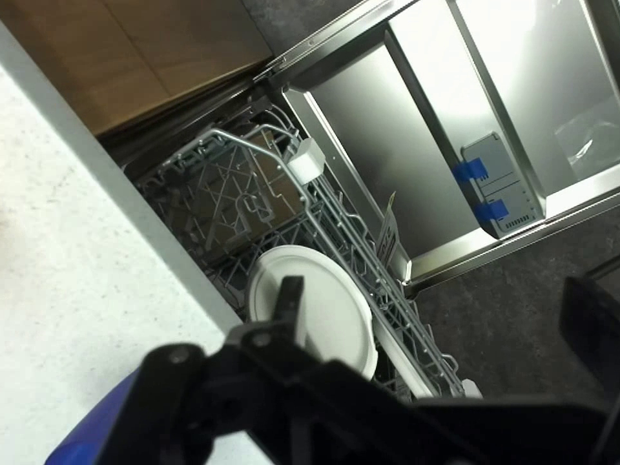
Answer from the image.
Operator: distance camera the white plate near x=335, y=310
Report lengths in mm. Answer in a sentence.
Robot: Looking through the camera, the white plate near x=335, y=310 is about 492 millimeters away.
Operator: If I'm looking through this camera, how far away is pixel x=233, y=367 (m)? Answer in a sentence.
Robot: Seen from the camera, pixel x=233, y=367 lies at a depth of 0.113 meters.
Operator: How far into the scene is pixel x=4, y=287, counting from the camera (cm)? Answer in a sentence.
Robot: The z-distance from the camera to pixel x=4, y=287 is 32.6 centimeters.
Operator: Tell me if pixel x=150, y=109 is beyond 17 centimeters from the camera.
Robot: yes
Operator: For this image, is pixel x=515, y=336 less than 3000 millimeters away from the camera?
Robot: yes
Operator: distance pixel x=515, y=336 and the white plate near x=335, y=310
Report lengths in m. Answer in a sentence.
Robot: The segment joining pixel x=515, y=336 and the white plate near x=335, y=310 has a length of 0.982 meters.
